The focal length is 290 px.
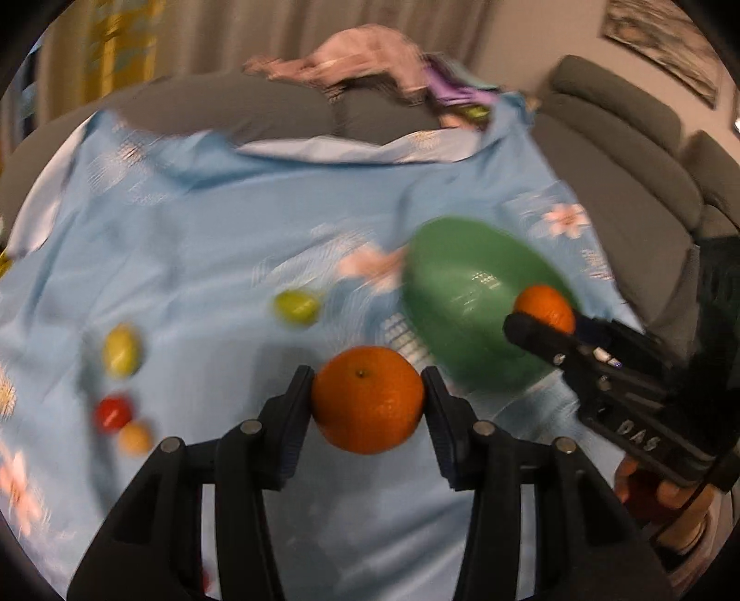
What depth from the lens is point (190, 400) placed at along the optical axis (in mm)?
184

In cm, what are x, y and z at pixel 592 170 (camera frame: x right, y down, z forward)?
(65.0, -38.8, 57.4)

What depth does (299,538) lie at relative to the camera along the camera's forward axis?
0.136 m

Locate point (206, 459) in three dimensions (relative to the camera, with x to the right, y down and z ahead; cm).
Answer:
(-4.9, 4.6, 6.3)

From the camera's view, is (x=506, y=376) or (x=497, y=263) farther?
(x=497, y=263)

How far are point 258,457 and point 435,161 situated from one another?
627mm

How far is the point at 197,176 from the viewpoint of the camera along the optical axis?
37.0 cm

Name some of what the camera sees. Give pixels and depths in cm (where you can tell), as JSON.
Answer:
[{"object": "blue floral cloth", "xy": [194, 258], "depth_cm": 27.2}, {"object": "grey sofa", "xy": [615, 153]}, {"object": "yellow-green fruit", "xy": [120, 353]}, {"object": "red tomato", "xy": [113, 412]}, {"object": "pink garment", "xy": [365, 50]}, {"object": "green fruit", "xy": [296, 307], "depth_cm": 24.5}]

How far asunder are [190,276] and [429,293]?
227mm

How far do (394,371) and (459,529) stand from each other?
0.150m

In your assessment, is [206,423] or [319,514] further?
[206,423]

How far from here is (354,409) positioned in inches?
3.56

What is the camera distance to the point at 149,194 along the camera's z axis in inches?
13.42

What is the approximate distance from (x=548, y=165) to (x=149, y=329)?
896 mm

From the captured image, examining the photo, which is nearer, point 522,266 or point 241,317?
point 241,317

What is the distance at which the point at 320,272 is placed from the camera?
284mm

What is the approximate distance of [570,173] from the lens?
0.586m

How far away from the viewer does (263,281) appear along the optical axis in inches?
10.09
